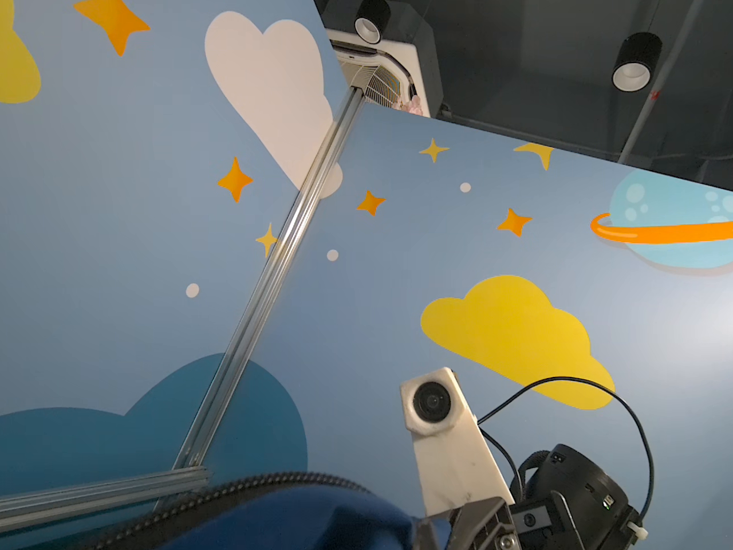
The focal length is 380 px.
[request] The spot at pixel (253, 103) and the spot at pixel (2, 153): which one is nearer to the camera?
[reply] Pretty sure it's the spot at pixel (2, 153).
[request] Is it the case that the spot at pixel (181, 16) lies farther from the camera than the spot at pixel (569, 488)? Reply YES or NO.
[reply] YES.
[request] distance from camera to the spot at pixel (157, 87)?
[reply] Looks like 0.563 meters.
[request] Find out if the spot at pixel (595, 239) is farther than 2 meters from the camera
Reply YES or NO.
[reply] NO.
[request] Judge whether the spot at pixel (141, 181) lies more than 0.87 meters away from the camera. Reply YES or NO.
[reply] NO.
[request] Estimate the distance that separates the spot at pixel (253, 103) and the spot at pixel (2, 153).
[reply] Close to 0.353 meters.
